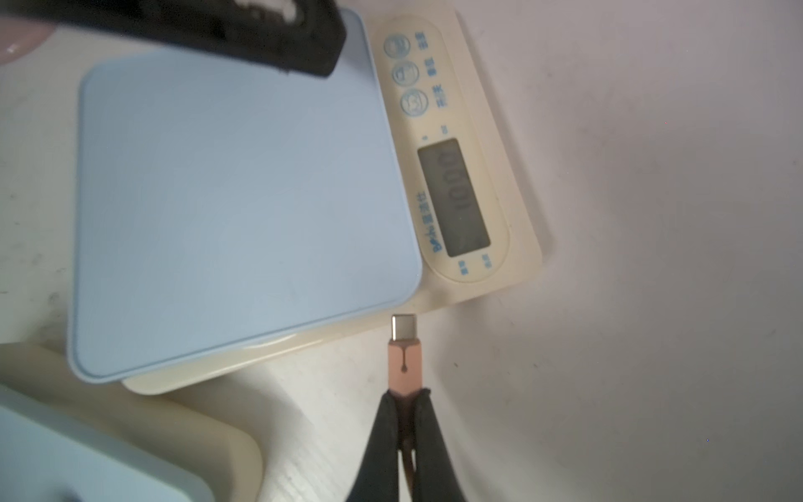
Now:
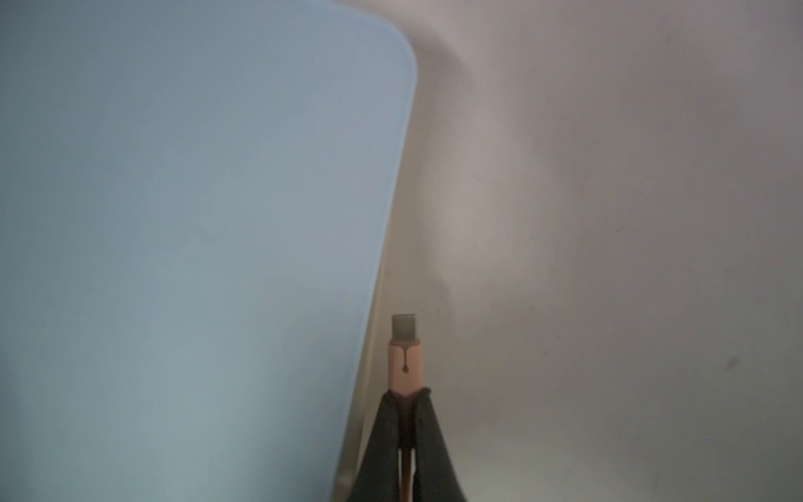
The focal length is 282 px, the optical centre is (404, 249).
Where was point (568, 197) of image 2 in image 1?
[719, 305]
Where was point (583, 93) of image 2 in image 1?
[723, 215]
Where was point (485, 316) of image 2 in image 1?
[645, 410]
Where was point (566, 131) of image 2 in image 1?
[711, 247]
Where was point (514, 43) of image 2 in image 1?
[655, 178]
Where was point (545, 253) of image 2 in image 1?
[701, 356]
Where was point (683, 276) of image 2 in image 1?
out of view
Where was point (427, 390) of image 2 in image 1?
on the gripper
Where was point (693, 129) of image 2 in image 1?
out of view
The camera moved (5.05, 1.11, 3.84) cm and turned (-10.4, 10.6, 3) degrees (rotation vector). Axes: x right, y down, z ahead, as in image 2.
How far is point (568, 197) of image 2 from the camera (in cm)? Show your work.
In image 1: (719, 305)
Lens distortion: small
With the camera's turn undone = (719, 305) rotated by (10.4, -10.6, -3) degrees = (619, 236)
Disparity in x = 619 - 568 = 51 px
Pixels from centre = 619 - 404 = 215 px
Depth = (focal length · move right - pixels from centre · move ahead) / disparity = (282 · 5.05 - 215 · 3.84) / 51 = (1424.1 - 825.6) / 51 = 598.5 / 51 = 11.7 cm
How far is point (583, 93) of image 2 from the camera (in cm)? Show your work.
In image 1: (723, 215)
Lens distortion: small, but non-square pixels can throw off triangulation
Depth ≈ 11.5 cm
